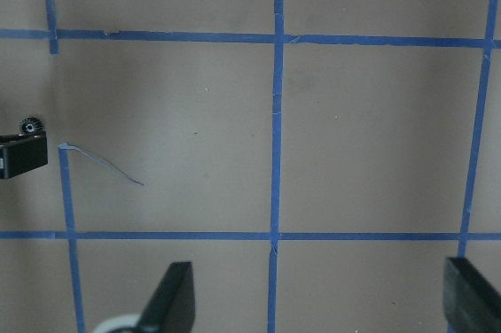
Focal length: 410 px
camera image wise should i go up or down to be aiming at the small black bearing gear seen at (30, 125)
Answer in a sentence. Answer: Go up.
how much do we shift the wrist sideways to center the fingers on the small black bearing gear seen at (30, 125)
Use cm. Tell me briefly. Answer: Roughly 30.2 cm to the left.
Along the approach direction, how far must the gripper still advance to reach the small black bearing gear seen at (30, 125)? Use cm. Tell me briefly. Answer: About 30.8 cm, forward only.
